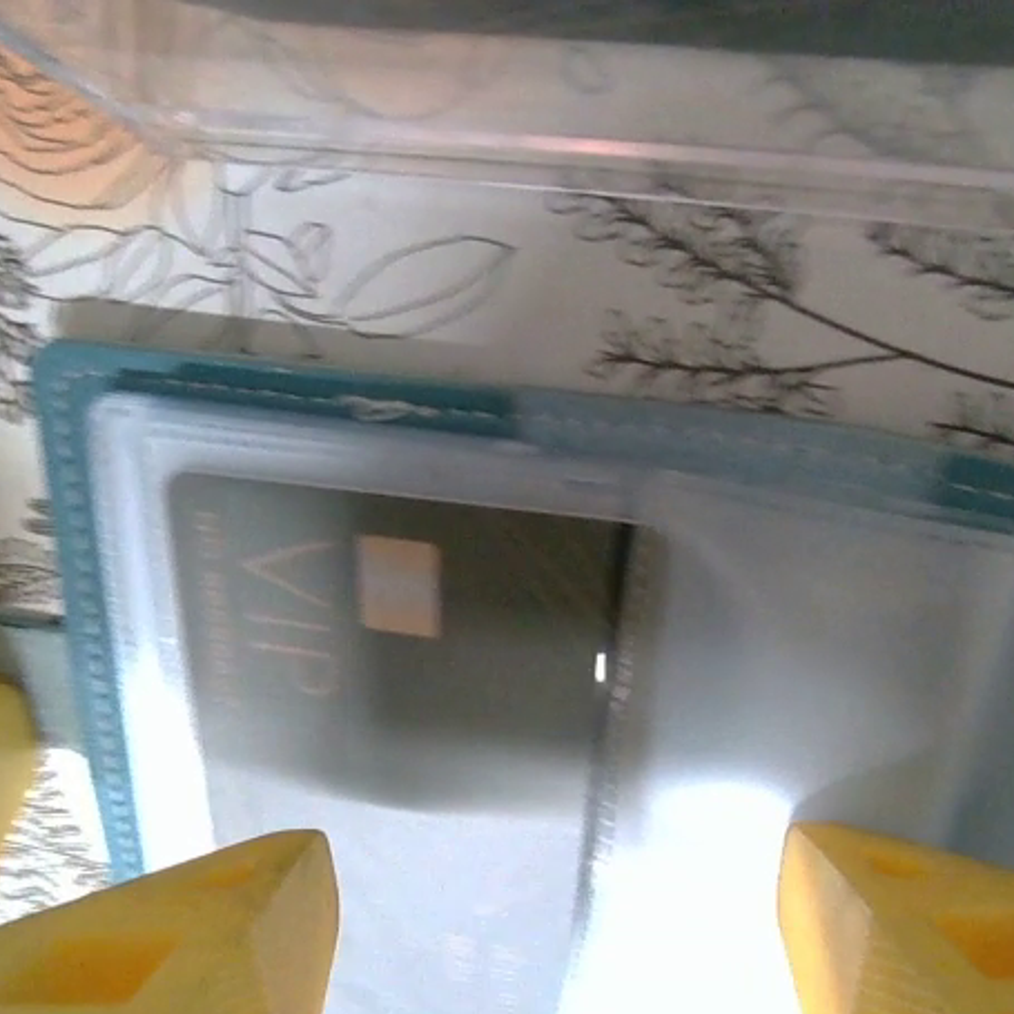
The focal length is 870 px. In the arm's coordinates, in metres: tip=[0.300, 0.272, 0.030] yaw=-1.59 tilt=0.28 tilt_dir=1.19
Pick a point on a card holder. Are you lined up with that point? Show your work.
Card holder: at (636, 634)
Spot straight below the gripper: (575, 825)
Error right in the image ~ 0.007 m
Error up in the image ~ 0.024 m
Image right, in the arm's axes = (cos(yaw), sin(yaw)) = (cos(-1.59), sin(-1.59)) = (-0.019, -1.000)
Image up, in the arm's axes = (-sin(yaw), cos(yaw)) = (1.000, -0.019)
Move = error right * image right + error up * image up = 0.007 * (-0.019, -1.000) + 0.024 * (1.000, -0.019) = (0.024, -0.007) m
New position = tip + move = (0.300, 0.272) + (0.024, -0.007) = (0.324, 0.265) m
Length of the move = sqrt(0.024**2 + (-0.007)**2) = 0.025 m
Lined up (within 0.02 m)? 0.025 >= 0.02, so no
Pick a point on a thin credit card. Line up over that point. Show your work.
Thin credit card: at (397, 656)
Spot straight below the gripper: (575, 825)
Error right in the image ~ -0.020 m
Error up in the image ~ 0.020 m
Image right, in the arm's axes = (cos(yaw), sin(yaw)) = (cos(-1.59), sin(-1.59)) = (-0.019, -1.000)
Image up, in the arm's axes = (-sin(yaw), cos(yaw)) = (1.000, -0.019)
Move = error right * image right + error up * image up = -0.020 * (-0.019, -1.000) + 0.020 * (1.000, -0.019) = (0.020, 0.020) m
New position = tip + move = (0.300, 0.272) + (0.020, 0.020) = (0.320, 0.292) m
Length of the move = sqrt(0.020**2 + 0.020**2) = 0.028 m
Lined up already (within 0.02 m)? 0.028 >= 0.02, so no
